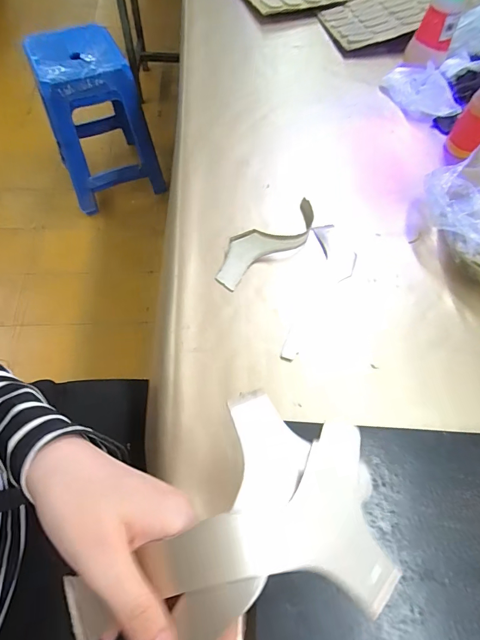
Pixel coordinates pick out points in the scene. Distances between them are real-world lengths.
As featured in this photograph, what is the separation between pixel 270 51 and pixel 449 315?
1.726 ft

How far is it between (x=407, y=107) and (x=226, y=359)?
489 millimetres

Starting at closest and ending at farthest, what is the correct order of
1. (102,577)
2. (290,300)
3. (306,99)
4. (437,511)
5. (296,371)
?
(102,577)
(437,511)
(296,371)
(290,300)
(306,99)

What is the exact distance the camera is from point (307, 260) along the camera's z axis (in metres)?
0.443

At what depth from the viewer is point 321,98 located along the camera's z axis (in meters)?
0.585

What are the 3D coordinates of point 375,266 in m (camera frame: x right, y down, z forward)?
(0.165, -0.064, 0.447)

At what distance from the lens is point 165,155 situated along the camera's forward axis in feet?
5.166

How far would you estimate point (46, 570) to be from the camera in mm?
444

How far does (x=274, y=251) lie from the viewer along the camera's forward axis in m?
0.442

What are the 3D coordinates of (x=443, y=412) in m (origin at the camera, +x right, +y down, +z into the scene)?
(0.196, 0.089, 0.354)

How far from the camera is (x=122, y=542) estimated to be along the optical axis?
0.607 feet

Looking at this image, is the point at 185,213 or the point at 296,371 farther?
the point at 185,213

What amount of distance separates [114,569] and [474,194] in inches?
20.57

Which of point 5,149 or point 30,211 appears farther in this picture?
point 5,149

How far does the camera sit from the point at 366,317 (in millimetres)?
417

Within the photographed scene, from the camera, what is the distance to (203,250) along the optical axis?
0.451m

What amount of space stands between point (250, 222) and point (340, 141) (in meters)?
0.200

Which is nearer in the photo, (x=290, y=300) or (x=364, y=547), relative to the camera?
(x=364, y=547)

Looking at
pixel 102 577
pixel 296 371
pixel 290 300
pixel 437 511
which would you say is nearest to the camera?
pixel 102 577

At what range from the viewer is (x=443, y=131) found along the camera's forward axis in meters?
0.551

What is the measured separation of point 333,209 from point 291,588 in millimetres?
409

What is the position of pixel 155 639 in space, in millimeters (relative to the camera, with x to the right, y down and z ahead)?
(-40, 150, 173)

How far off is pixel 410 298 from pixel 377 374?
4.28 inches
